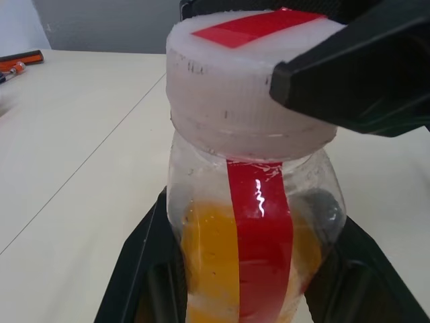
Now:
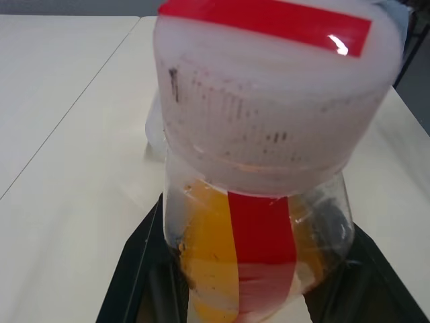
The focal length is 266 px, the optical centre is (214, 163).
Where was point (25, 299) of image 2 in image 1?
[61, 314]
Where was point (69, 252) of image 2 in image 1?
[104, 273]
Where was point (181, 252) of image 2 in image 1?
moved
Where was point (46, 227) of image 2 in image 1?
[85, 246]
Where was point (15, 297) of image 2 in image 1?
[51, 310]
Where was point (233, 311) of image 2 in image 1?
on the gripper
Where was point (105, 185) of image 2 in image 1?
[142, 212]
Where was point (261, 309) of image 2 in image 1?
on the gripper
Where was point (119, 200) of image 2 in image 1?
hidden
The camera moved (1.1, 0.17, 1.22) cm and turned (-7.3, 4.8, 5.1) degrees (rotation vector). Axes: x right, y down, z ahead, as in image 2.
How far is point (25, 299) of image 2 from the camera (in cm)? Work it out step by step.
Match in image 1: (61, 314)
Lens distortion: small
Without the rotation = (61, 314) rotated by (7.3, -4.8, -5.1) degrees = (54, 292)
Disparity in x = 54 - 25 = 29 px
Pixels from centre = 54 - 214 = -160 px
Depth = (focal length × move right - pixels from centre × move ahead) / disparity = (266 × 1.1 - (-160) × 1.22) / 29 = (292.6 - (-195.2)) / 29 = 487.8 / 29 = 16.8 cm
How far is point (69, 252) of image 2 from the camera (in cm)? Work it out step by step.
Match in image 1: (104, 273)
Lens distortion: small
Without the rotation = (104, 273) rotated by (7.3, -4.8, -5.1) degrees = (92, 248)
Disparity in x = 92 - 69 = 23 px
Pixels from centre = 92 - 214 = -122 px
Depth = (focal length × move right - pixels from centre × move ahead) / disparity = (266 × 1.1 - (-122) × 1.22) / 23 = (292.6 - (-148.84)) / 23 = 441.44 / 23 = 19.2 cm
